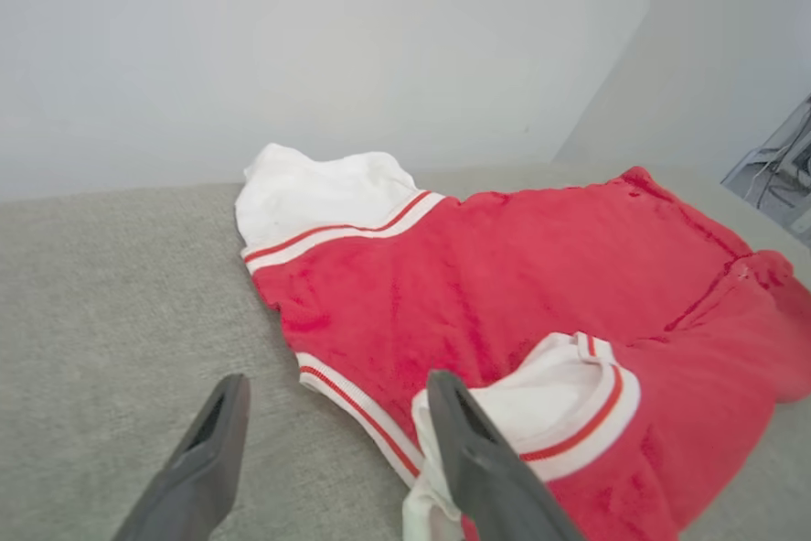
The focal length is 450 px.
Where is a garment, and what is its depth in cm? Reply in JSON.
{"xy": [509, 274], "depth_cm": 30.7}
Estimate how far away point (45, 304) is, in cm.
23.2
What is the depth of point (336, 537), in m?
0.176
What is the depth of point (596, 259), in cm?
33.9
